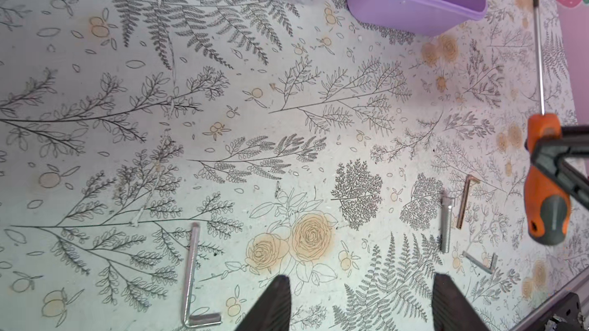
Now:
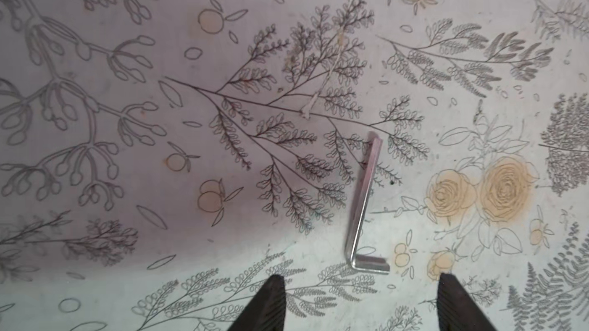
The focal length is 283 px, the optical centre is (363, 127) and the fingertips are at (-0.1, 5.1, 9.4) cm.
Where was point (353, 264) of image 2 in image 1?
[187, 325]
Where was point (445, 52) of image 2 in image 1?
[243, 158]
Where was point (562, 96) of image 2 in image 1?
[341, 164]
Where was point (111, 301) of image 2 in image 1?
out of view
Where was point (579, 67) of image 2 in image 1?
[349, 144]
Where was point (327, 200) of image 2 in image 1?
[161, 281]
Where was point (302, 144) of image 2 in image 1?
[134, 245]
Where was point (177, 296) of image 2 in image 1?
out of view
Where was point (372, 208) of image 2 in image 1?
[200, 277]
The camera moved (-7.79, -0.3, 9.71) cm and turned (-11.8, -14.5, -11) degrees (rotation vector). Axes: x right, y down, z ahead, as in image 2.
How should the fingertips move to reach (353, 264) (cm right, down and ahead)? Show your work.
Same point in image 1: (187, 325)
Lens distortion: small
With the camera's turn undone = (187, 325) rotated by (11.8, 14.5, 11) degrees = (264, 209)
Parallax in x = 264 − 353 = -89 px
Pixels from centre = 264 − 363 = -99 px
Depth = (focal length × move right − pixels from centre × move ahead) / parallax = (283 × (-7.79) − (-99) × 9.71) / (-89) = (-2204.57 − (-961.29)) / (-89) = -1243.28 / (-89) = 14.0 cm
Right of the camera ≈ -0.5 cm
Down from the camera ≈ 6.3 cm
From the fingertips = (right, down, depth) − fingertips = (-0.5, 6.3, 14.0) − (-0.1, 5.1, 9.4) = (-0.4, 1.2, 4.6) cm
Between the fingers? no
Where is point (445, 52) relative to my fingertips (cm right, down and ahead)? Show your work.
Same point in image 1: (243, 158)
Lens distortion: small
With the camera's turn undone = (243, 158) rotated by (11.8, 14.5, 11) degrees = (322, 84)
Parallax in x = 322 − 445 = -123 px
Pixels from centre = 322 − 363 = -41 px
Depth = (focal length × move right − pixels from centre × move ahead) / parallax = (283 × (-7.79) − (-41) × 9.71) / (-123) = (-2204.57 − (-398.11)) / (-123) = -1806.46 / (-123) = 14.7 cm
Right of the camera ≈ 4.3 cm
Down from the camera ≈ -3.6 cm
From the fingertips = (right, down, depth) − fingertips = (4.3, -3.6, 14.7) − (-0.1, 5.1, 9.4) = (4.4, -8.7, 5.3) cm
Between the fingers? no
